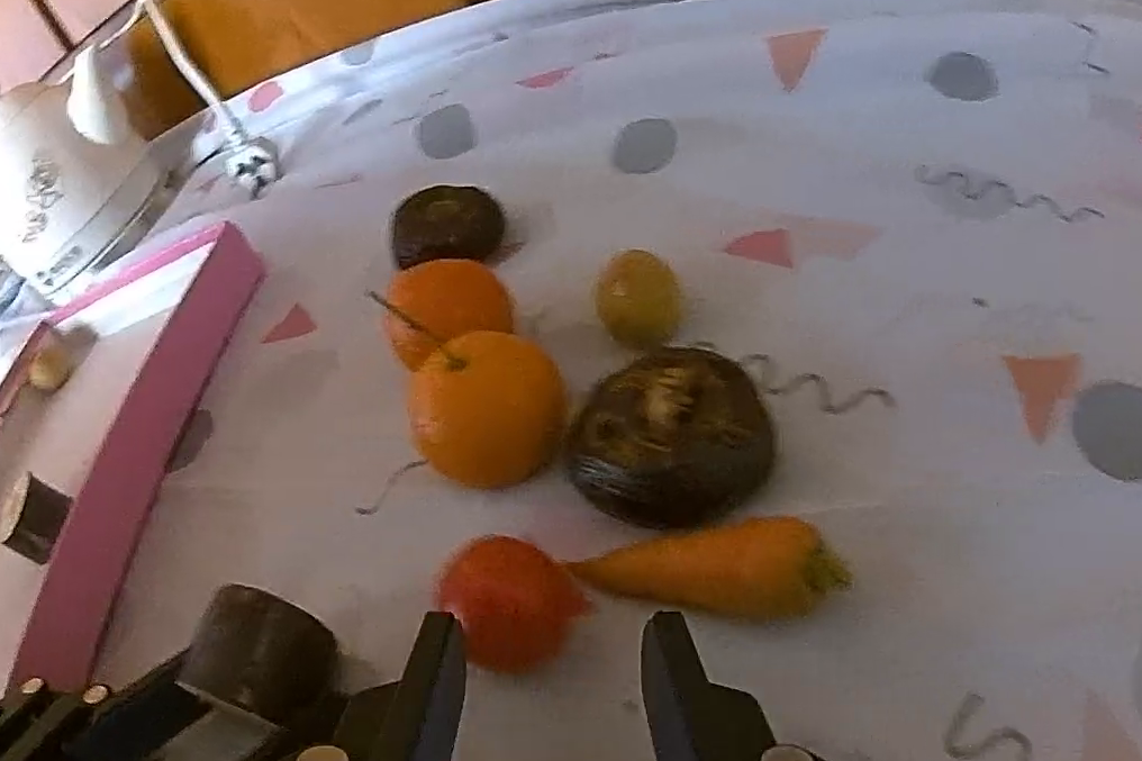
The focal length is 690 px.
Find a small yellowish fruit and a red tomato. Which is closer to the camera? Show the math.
Small yellowish fruit: pixel (636, 296), depth ≈ 18.4 cm
Red tomato: pixel (511, 600), depth ≈ 14.0 cm
Depths: 14.0 < 18.4
Closer to the camera: red tomato
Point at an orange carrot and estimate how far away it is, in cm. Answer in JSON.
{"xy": [712, 567], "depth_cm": 13.3}
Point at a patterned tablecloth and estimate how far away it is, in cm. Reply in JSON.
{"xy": [1071, 290], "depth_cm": 15.2}
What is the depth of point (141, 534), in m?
0.219
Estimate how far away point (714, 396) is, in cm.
14.9
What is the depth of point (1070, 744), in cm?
9.5
